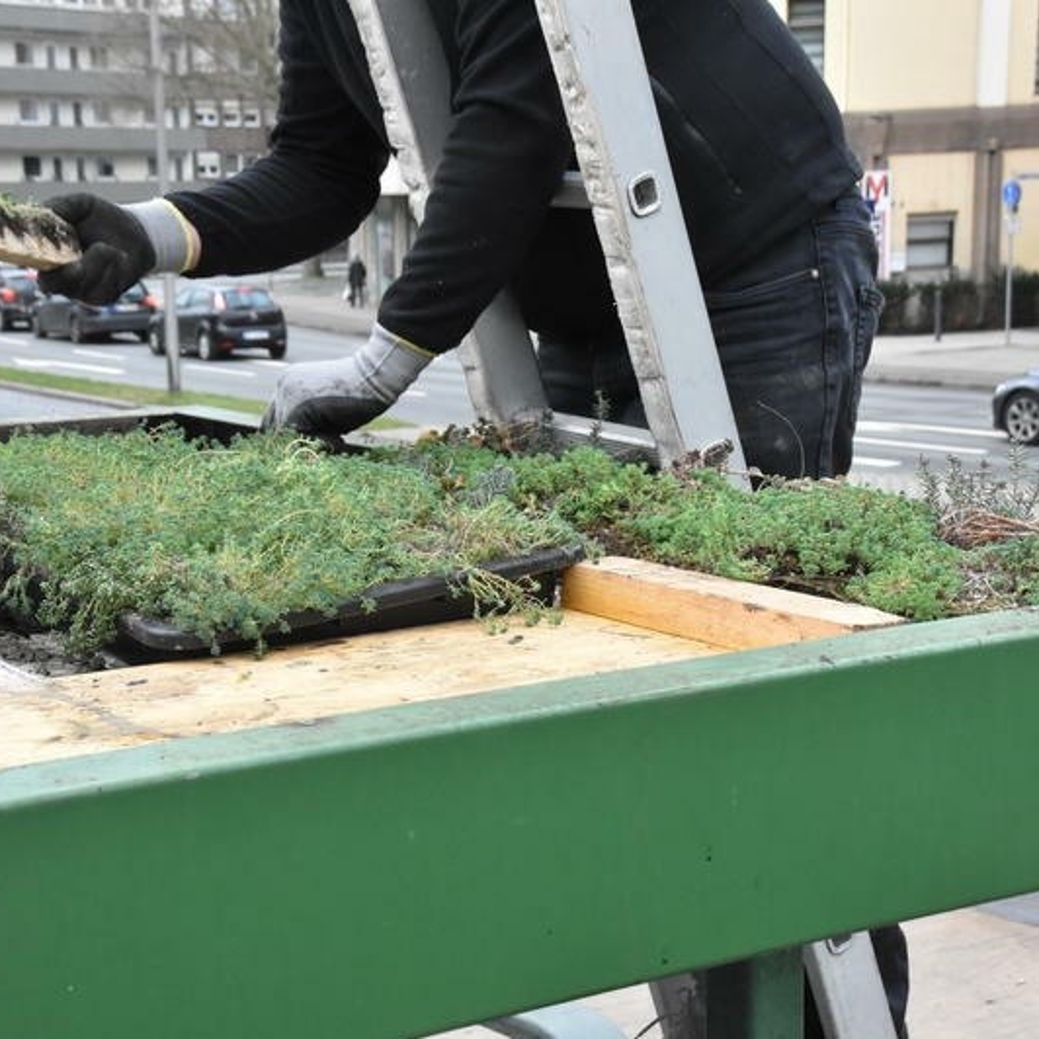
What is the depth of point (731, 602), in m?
1.937
